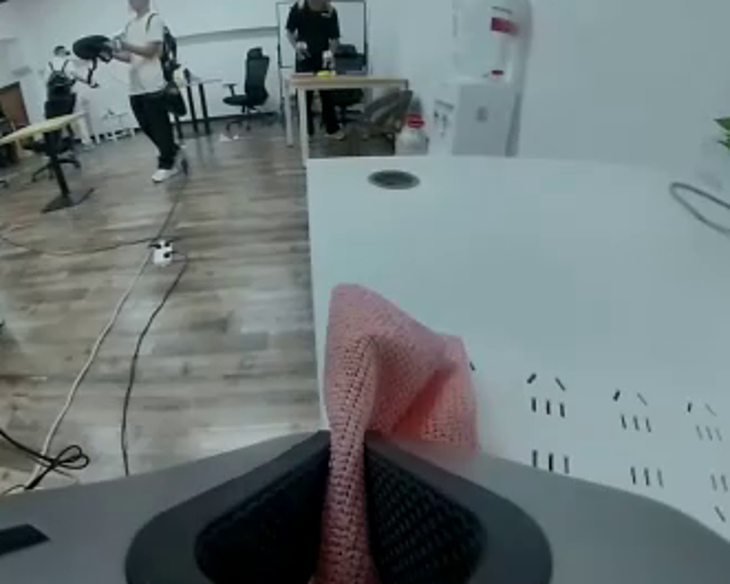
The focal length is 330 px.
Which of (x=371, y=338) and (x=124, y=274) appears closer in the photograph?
(x=371, y=338)

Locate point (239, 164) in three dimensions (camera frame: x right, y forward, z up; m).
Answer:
(-1.253, 3.048, 1.261)

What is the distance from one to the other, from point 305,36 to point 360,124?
115.0cm

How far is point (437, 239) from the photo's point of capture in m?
0.307

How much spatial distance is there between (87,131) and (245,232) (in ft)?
14.880

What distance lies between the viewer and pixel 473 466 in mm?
82

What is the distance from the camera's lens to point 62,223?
208.2 centimetres

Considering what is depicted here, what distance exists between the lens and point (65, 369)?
106.6 cm

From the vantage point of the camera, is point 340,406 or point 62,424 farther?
point 62,424

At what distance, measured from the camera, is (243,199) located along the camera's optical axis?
7.700ft

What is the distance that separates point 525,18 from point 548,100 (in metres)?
0.405

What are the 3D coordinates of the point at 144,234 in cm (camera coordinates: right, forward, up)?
(-144.5, 192.7, 35.8)

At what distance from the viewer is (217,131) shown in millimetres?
4401

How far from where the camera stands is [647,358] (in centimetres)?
18.8

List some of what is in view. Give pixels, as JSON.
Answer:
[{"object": "pink mesh cloth", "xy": [378, 371]}]

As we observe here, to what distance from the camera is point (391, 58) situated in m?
3.060

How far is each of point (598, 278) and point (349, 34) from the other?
5.142 metres

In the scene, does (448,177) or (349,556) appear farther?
(448,177)
